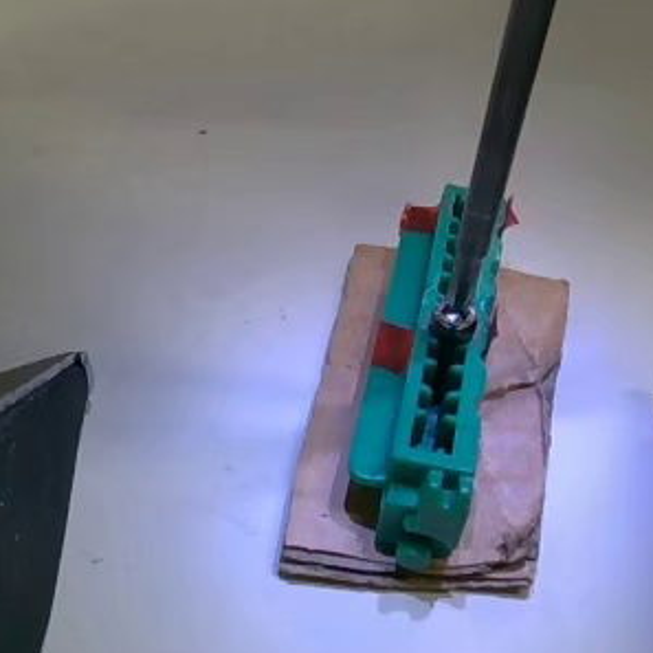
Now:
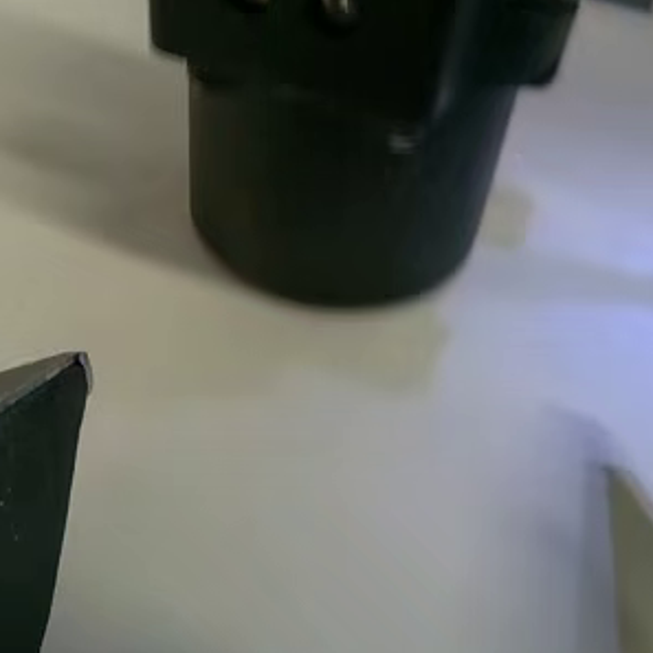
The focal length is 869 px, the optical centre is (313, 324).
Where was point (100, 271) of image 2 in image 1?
out of view
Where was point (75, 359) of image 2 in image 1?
on the gripper
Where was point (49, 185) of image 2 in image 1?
out of view
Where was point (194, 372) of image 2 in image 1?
out of view
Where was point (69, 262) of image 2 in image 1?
out of view
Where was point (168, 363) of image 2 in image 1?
out of view
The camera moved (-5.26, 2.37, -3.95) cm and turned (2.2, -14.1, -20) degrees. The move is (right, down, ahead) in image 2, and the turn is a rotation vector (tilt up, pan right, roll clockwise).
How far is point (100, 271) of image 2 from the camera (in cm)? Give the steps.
Same point in image 1: out of view, so can't triangulate
Estimated depth ≈ 13.5 cm
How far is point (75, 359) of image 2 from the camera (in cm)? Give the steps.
Same point in image 1: it moves with the camera, so can't triangulate
Estimated depth ≈ 9.3 cm
